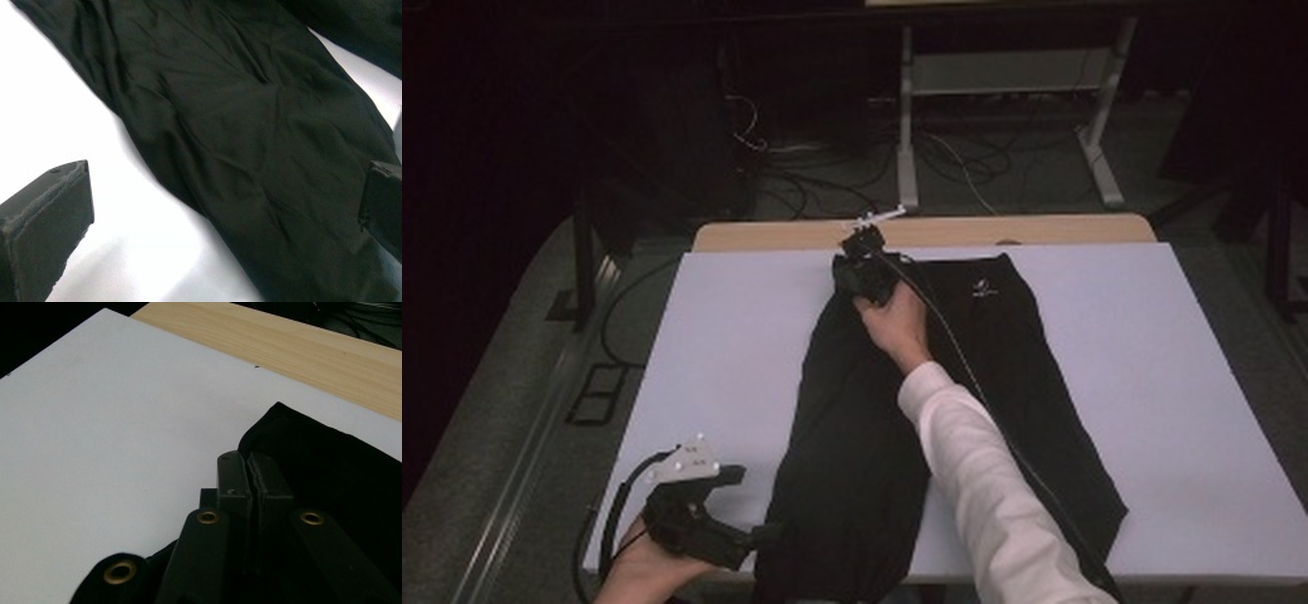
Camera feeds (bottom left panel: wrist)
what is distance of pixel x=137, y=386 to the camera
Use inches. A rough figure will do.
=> Around 9 in.
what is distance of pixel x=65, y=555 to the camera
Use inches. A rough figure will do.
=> Around 6 in.
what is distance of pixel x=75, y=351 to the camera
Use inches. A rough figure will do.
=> Around 11 in.
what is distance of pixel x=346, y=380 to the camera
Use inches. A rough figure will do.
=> Around 9 in.
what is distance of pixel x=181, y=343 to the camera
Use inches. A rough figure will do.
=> Around 10 in.
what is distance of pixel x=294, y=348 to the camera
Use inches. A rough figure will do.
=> Around 10 in.
